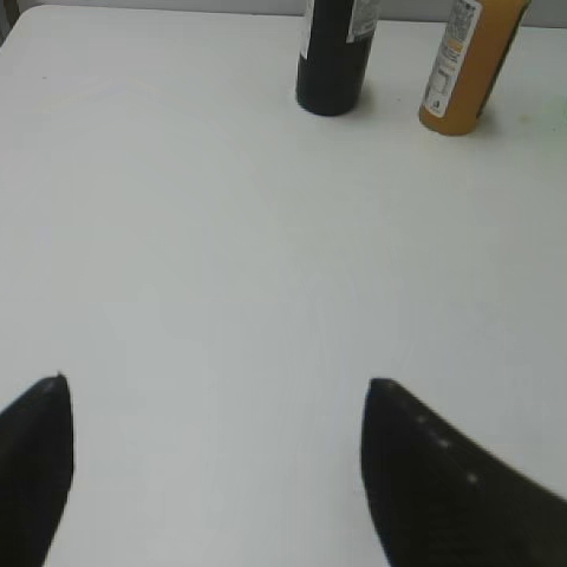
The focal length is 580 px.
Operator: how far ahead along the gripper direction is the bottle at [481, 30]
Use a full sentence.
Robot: Looking down the gripper's axis, the fingertips are behind the bottle at [481, 30] by 377 mm.
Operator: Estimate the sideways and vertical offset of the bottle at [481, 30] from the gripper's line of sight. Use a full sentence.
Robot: To face the bottle at [481, 30] head-on, the hand should translate 205 mm to the right and 82 mm up.
